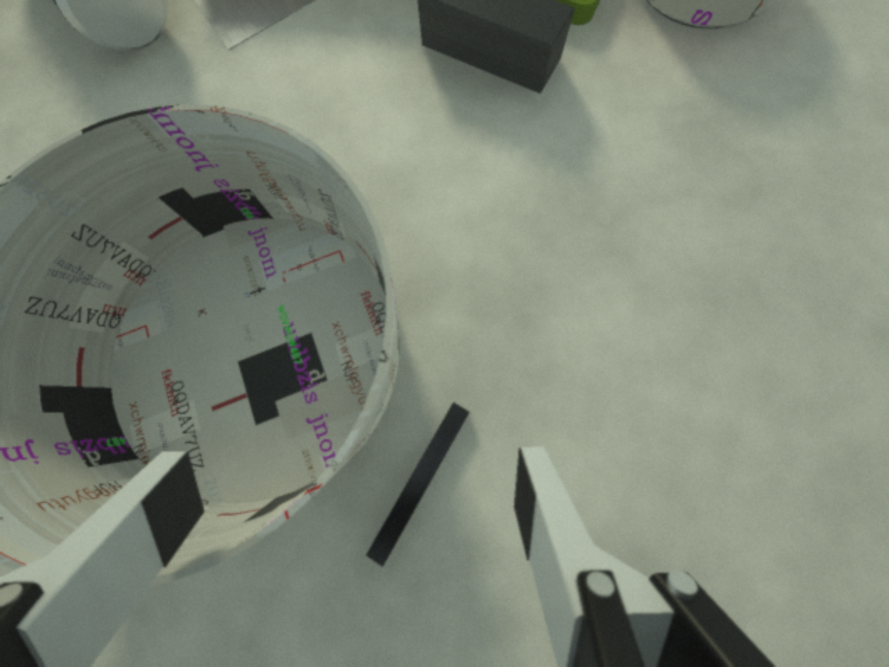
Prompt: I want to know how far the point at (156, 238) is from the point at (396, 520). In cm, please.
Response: 17.8 cm.

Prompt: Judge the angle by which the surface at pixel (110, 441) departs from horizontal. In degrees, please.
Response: 83 deg.

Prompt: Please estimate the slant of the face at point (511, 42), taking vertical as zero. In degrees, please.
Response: 0 deg.

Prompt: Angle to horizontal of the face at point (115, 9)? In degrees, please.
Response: 90 deg.

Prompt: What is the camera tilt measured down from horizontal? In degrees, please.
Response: 77 deg.

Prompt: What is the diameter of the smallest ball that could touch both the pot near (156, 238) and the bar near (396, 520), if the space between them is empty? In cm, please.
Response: 2.5 cm.

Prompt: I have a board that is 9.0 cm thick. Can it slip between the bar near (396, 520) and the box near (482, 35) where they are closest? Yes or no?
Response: Yes.

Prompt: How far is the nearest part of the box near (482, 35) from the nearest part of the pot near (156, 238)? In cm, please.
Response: 12.4 cm.

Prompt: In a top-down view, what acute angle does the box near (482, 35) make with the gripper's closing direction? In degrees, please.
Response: 29 deg.

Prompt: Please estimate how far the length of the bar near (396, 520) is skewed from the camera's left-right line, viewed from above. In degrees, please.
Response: 60 deg.

